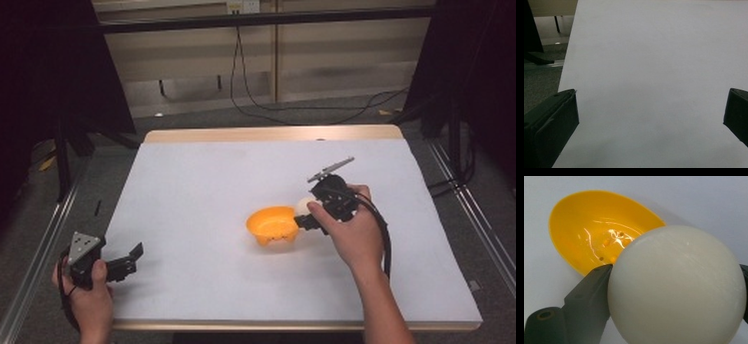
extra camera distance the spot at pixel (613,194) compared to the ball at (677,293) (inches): 3.9
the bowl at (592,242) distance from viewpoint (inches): 7.4
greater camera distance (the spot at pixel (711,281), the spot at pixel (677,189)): spot at pixel (677,189)
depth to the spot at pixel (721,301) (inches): 2.8
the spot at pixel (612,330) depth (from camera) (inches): 7.3
